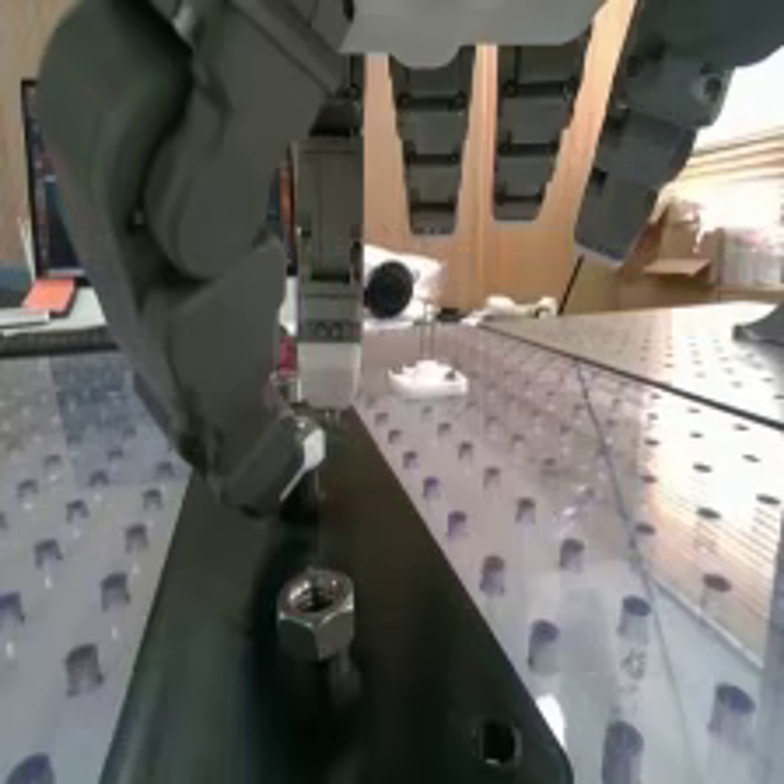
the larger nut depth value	79 mm
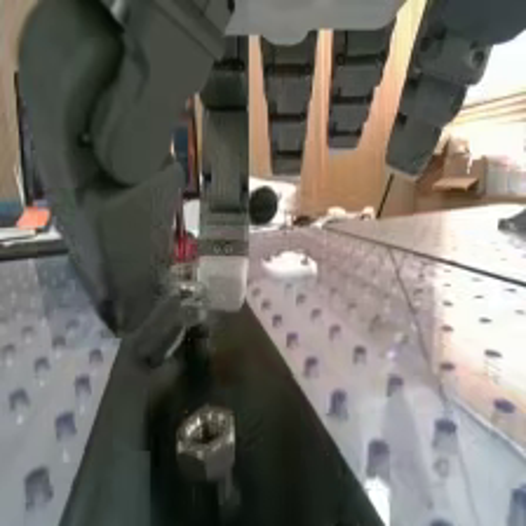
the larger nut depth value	69 mm
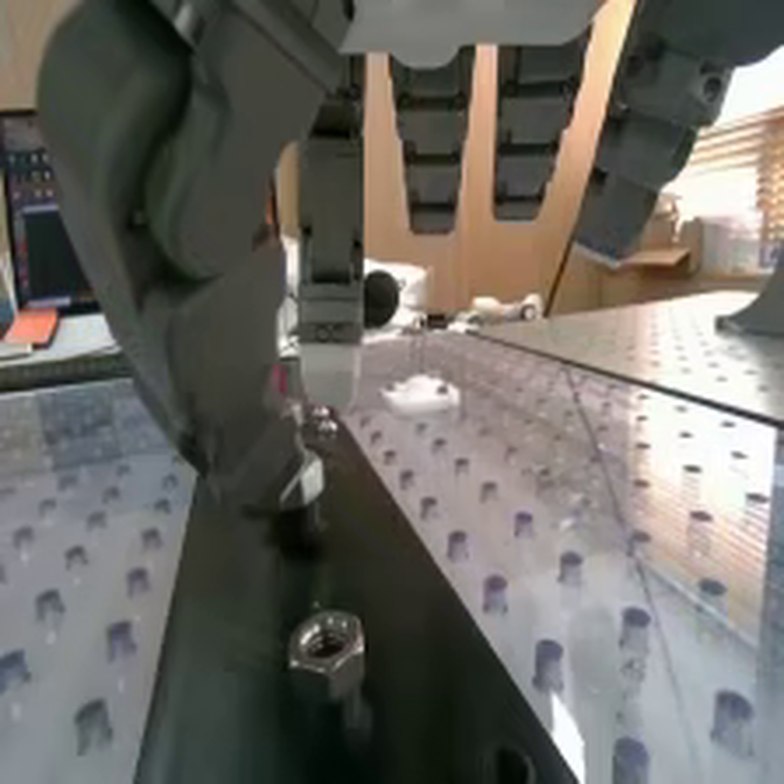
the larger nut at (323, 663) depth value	79 mm
